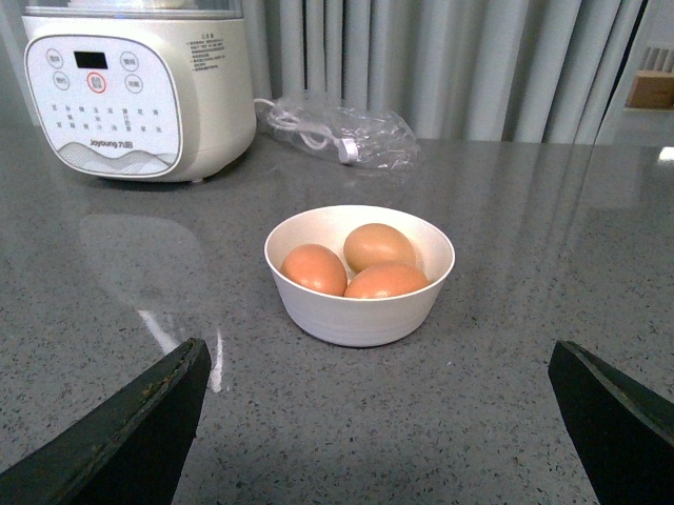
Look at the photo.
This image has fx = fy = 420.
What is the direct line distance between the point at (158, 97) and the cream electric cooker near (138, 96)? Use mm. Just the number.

19

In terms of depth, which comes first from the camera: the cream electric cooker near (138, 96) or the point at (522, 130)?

cream electric cooker near (138, 96)

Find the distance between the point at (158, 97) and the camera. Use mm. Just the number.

392

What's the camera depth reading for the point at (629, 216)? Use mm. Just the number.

429

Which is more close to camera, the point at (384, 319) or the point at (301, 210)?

point at (384, 319)

